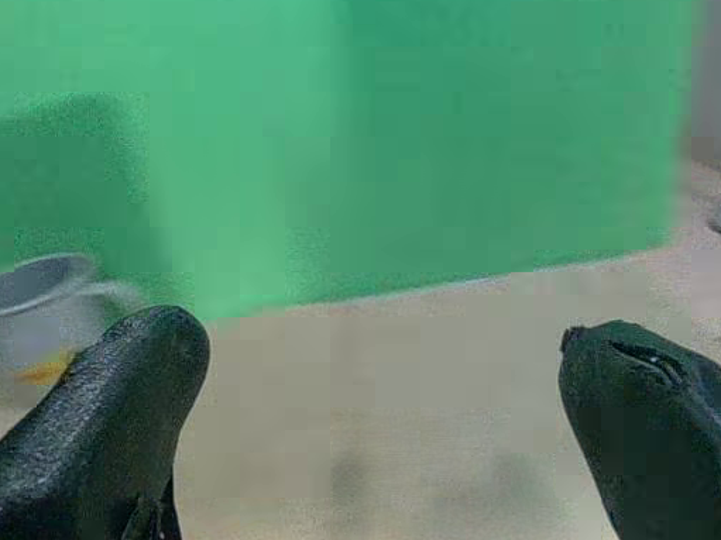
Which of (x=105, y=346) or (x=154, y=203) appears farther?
(x=154, y=203)

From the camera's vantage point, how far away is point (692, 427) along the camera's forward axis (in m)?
0.069

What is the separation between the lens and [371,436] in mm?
326

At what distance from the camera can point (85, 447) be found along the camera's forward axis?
61 mm

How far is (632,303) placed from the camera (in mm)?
405

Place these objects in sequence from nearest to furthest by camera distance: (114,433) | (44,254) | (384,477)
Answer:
(114,433), (384,477), (44,254)

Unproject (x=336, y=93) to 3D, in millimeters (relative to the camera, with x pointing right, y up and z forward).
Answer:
(-16, 116, 385)

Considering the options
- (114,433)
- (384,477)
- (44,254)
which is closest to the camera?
(114,433)

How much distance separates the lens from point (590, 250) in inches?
17.80

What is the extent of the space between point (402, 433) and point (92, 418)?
27.7 cm

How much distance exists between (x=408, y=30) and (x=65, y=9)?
0.697 feet

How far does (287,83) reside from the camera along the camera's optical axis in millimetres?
380

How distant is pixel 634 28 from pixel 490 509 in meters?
0.313

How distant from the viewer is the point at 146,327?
0.270 feet

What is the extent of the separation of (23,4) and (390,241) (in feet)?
0.925

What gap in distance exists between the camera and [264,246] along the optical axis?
428 millimetres

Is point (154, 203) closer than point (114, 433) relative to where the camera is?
No

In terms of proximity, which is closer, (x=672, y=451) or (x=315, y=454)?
(x=672, y=451)

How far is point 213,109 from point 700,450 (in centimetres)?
36.7

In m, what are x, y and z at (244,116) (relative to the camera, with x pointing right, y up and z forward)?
(-0.078, 0.103, 0.386)

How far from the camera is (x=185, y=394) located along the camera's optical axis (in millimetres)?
90

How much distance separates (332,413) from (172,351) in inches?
10.80

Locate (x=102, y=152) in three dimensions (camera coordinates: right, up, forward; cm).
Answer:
(-17.6, 8.0, 38.8)
